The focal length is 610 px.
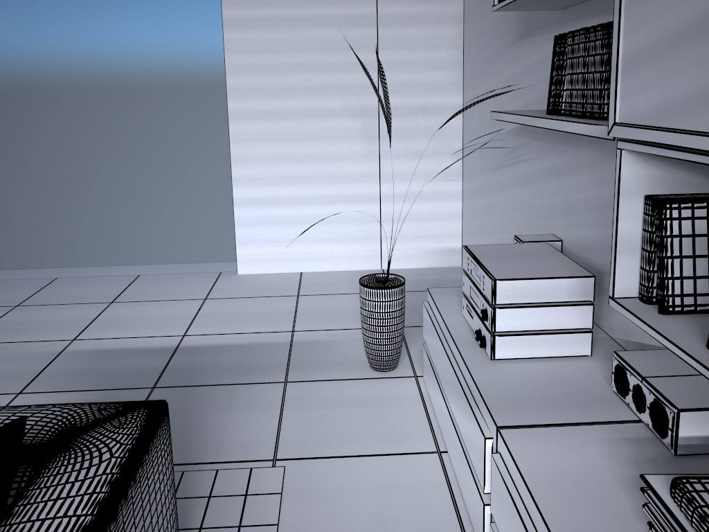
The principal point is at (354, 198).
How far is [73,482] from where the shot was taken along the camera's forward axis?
4.04 feet

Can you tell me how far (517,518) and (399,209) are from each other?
10.5 feet

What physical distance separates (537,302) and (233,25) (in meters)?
3.07

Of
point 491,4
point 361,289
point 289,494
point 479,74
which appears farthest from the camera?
point 479,74

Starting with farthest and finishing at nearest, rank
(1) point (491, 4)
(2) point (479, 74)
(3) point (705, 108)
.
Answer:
(2) point (479, 74), (1) point (491, 4), (3) point (705, 108)

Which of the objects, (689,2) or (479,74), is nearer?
(689,2)

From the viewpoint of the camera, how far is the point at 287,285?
13.9 feet

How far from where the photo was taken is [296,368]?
2.95 meters

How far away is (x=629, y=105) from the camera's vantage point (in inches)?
53.2

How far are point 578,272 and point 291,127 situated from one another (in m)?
2.75

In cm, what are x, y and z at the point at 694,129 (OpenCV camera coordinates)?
(62, -12, 111)

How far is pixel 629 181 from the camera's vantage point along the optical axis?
145 cm

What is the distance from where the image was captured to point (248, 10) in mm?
4180

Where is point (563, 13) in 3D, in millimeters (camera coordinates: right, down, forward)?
(847, -748, 2475)

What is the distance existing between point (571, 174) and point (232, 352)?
1.88 m

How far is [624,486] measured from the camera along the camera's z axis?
134cm

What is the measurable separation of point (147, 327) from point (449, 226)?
2.20 meters

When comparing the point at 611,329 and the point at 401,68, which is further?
the point at 401,68

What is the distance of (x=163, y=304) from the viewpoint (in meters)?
3.90

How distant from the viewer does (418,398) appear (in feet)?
8.66

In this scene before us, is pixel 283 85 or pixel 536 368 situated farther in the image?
pixel 283 85

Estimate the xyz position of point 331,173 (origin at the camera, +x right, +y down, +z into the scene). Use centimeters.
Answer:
(-16, -18, 440)

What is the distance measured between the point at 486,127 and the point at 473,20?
2.54ft
